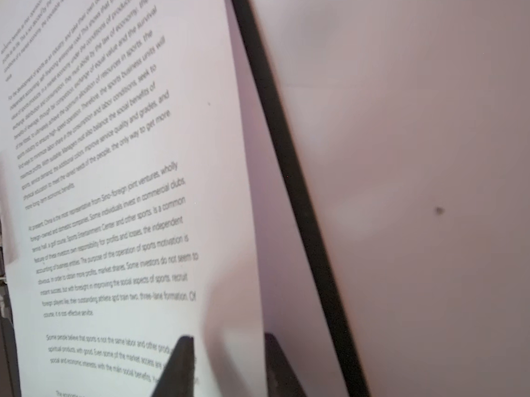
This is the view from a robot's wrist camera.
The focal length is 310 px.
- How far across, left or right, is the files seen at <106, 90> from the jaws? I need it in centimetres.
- Left: 5.1 centimetres
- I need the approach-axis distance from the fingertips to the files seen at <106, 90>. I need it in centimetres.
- 8.3 centimetres
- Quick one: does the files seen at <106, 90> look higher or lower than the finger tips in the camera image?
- Higher
